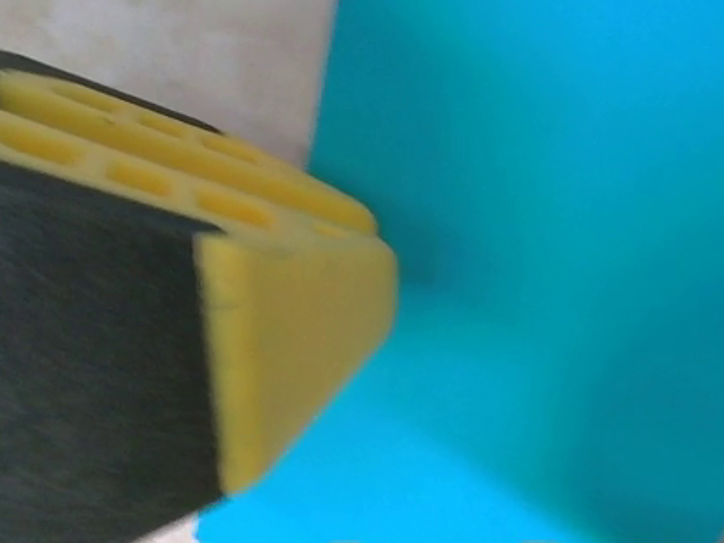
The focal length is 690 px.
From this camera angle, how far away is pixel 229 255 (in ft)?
0.235

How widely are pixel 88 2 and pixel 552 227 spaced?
14.6 cm

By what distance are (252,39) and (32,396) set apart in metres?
0.114

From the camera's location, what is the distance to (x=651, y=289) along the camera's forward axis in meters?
0.106

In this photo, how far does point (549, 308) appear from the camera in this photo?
11.7cm

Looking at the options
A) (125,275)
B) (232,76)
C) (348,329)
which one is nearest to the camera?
(125,275)

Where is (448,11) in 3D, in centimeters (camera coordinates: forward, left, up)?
(12.9, -1.6, 4.8)

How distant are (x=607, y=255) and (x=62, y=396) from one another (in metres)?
0.082

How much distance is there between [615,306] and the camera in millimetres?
110

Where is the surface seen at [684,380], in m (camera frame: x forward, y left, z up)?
(0.103, -0.051, -0.017)

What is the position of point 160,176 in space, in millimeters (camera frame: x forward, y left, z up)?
(93, 26, 12)

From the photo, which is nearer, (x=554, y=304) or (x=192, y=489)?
(x=192, y=489)

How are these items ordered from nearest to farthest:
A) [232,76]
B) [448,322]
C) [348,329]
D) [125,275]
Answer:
[125,275], [348,329], [448,322], [232,76]

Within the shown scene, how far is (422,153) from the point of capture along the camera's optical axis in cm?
13.2

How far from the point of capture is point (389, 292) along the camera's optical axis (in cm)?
11.7

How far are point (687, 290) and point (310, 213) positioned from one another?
0.204 ft

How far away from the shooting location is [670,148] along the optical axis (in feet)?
0.344

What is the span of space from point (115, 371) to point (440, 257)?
74mm

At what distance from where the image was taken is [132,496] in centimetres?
7.2

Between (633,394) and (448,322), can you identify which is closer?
(633,394)

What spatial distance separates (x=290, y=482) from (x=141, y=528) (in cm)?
8.1

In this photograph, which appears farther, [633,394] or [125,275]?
[633,394]

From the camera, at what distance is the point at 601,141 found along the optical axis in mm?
112
